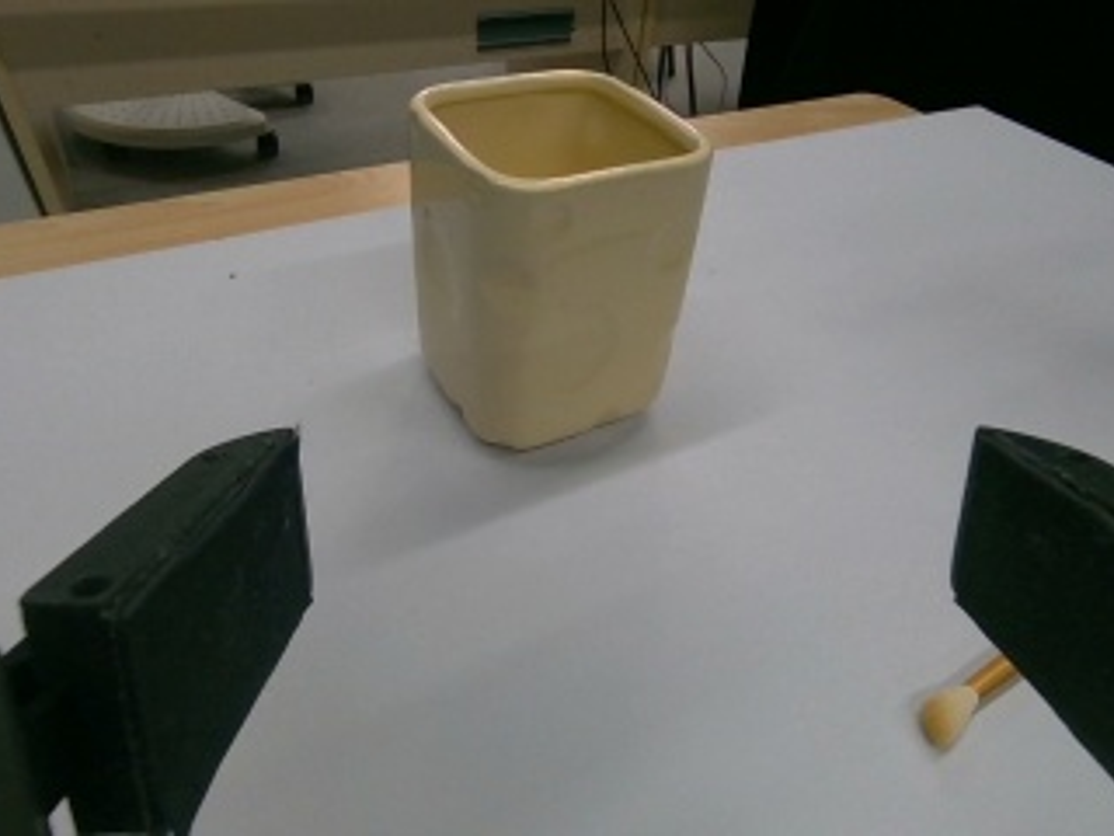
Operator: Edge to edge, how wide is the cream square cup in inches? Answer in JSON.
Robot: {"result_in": 3.8}
